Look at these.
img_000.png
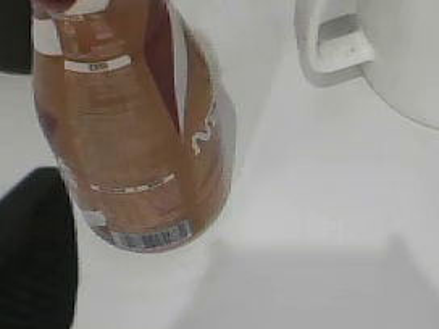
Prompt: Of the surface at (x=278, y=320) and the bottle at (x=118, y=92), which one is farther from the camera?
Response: the surface at (x=278, y=320)

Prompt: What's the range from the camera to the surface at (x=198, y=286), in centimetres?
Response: 27.3 cm

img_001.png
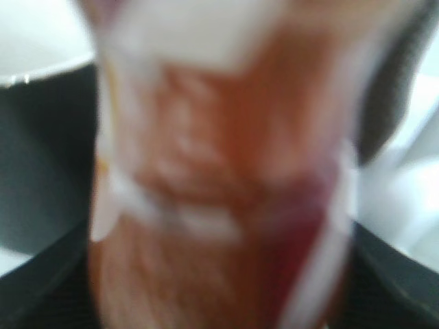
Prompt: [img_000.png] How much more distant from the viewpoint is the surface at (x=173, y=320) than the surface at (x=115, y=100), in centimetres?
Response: 5.5 cm

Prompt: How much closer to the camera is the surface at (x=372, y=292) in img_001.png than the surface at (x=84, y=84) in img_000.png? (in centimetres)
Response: 13.6 cm

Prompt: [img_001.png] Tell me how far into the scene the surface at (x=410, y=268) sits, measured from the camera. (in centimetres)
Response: 7.3 cm

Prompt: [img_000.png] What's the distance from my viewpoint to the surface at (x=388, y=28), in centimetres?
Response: 27.2 cm

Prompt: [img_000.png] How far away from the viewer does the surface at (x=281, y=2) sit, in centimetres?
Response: 33.5 cm

